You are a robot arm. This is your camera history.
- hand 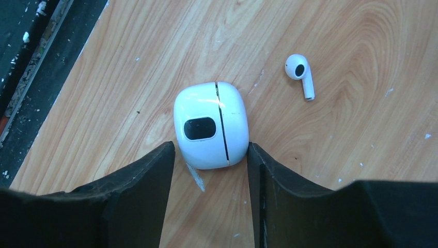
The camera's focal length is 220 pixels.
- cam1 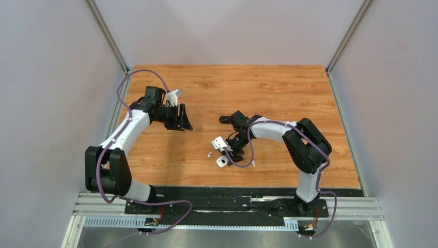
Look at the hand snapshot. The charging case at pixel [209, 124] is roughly 1.7 in across.
